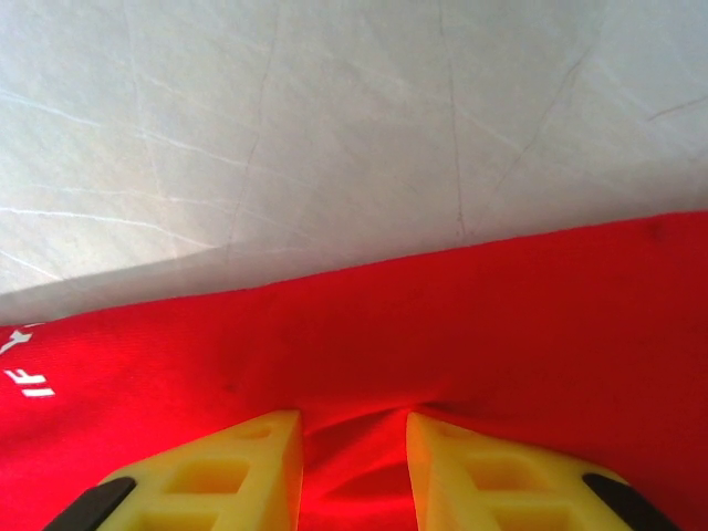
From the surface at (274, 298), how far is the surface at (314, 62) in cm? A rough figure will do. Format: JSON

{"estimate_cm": 4}

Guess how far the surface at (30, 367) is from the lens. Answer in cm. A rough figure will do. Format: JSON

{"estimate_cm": 10}

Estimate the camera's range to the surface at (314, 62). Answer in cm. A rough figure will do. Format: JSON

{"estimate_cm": 6}

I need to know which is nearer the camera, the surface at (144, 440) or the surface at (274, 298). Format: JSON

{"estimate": "surface at (274, 298)"}

